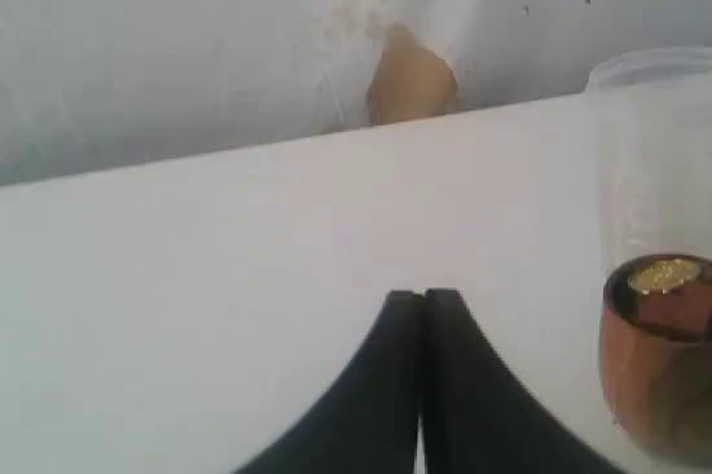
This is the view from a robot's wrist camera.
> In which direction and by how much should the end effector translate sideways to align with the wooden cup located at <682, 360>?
Right: 11.7cm
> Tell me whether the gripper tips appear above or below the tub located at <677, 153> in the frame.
Below
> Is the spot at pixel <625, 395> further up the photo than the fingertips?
No
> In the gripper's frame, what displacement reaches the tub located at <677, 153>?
Right: 14.2cm; down: 4.9cm; forward: 22.5cm
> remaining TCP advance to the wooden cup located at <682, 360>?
13.3cm
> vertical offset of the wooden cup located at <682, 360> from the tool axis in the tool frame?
Down: 11.2cm
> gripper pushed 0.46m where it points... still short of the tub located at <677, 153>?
No
